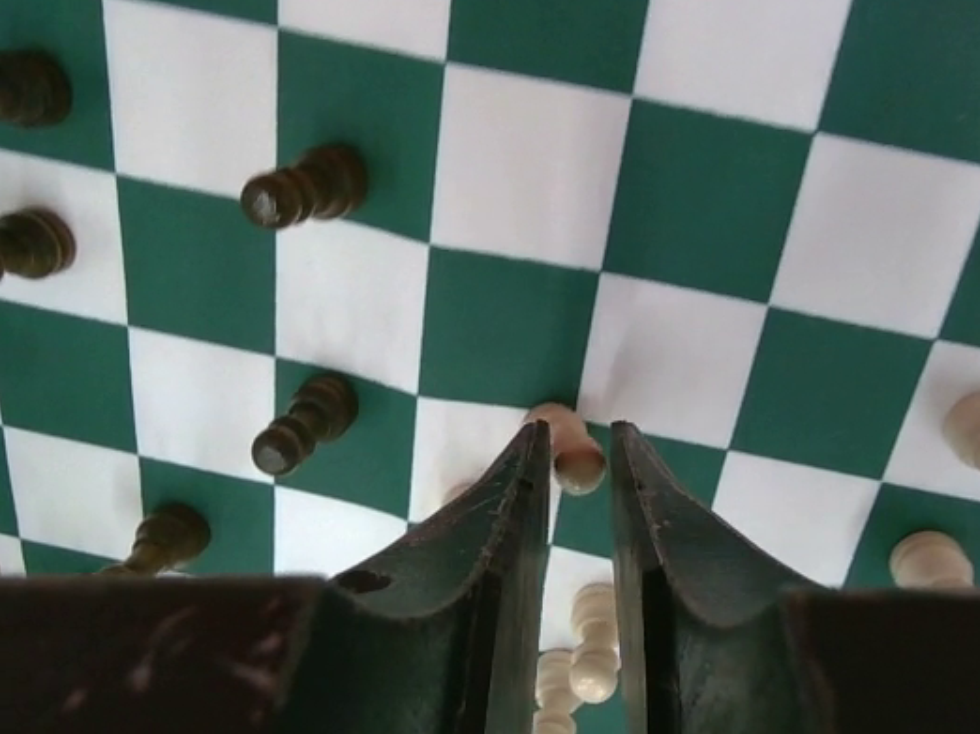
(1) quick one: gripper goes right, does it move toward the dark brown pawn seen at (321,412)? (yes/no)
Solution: No.
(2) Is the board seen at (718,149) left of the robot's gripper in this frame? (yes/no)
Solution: No.
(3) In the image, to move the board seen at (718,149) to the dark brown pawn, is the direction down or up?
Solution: Down.
